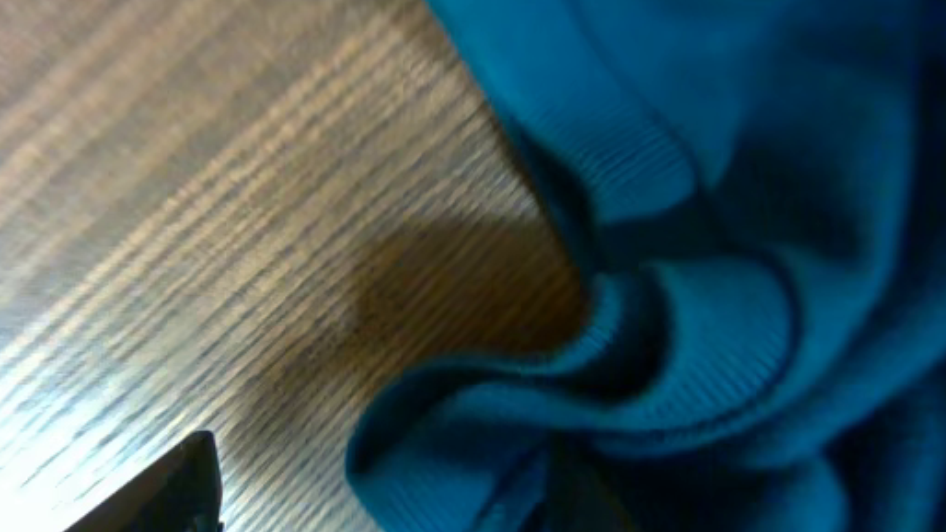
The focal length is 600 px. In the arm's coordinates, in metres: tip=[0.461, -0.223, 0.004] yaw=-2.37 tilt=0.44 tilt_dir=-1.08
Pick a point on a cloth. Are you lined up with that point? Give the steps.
Cloth: at (727, 61)
Going straight down, the gripper lands at: (396, 461)
Gap right in the image ≈ 0.058 m
Gap up in the image ≈ 0.067 m
Image right, in the arm's axes = (cos(yaw), sin(yaw)) = (cos(-2.37), sin(-2.37)) = (-0.717, -0.697)
Image up, in the arm's axes = (-sin(yaw), cos(yaw)) = (0.697, -0.717)
Move = gap right × image right + gap up × image up = 0.058 × (-0.717, -0.697) + 0.067 × (0.697, -0.717) = (0.005, -0.088) m
New position = tip + move = (0.461, -0.223) + (0.005, -0.088) = (0.466, -0.311) m
Distance to move = √(0.005² + (-0.088)²) = 0.088 m
Lined up (within 0.02 m)? 0.088 ≥ 0.02, so no
